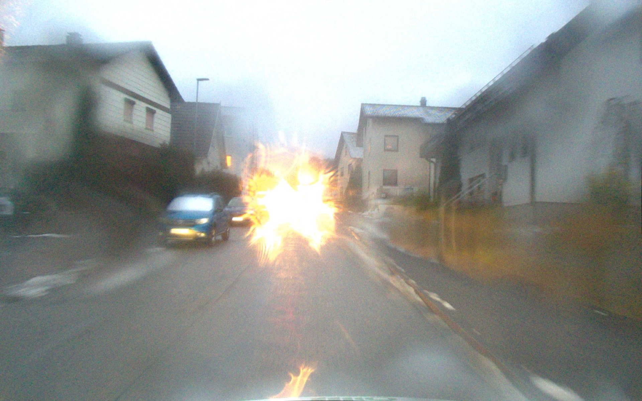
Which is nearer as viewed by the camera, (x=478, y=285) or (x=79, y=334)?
(x=79, y=334)

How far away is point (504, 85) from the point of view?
15403 mm

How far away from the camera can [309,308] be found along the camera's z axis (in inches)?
300

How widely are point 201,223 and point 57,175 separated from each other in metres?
5.32

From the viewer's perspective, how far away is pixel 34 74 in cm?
2605

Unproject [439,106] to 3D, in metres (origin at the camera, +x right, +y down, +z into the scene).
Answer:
(10.39, -7.93, 49.57)

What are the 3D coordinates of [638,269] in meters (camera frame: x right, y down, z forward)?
(3.84, 0.85, 6.64)

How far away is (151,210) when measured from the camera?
83.3 ft

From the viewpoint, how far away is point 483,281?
9.40 metres

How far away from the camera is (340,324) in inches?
274

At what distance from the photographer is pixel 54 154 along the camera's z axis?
17759 millimetres

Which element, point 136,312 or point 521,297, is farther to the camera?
point 521,297

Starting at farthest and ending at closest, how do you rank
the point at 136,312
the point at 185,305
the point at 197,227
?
the point at 197,227 > the point at 185,305 > the point at 136,312

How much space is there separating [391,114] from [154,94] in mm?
21181

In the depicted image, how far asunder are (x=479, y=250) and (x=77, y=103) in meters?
14.1

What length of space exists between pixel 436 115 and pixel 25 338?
4293 centimetres

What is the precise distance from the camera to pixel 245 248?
52.3 ft

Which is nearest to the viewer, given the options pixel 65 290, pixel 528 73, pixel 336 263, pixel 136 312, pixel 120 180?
pixel 136 312

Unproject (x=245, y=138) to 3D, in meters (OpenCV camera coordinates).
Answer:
(-8.50, -5.94, 56.82)

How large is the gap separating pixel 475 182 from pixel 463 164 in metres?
1.17

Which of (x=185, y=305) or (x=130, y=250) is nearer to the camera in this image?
(x=185, y=305)

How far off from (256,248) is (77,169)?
6.77 meters

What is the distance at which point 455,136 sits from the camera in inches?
755
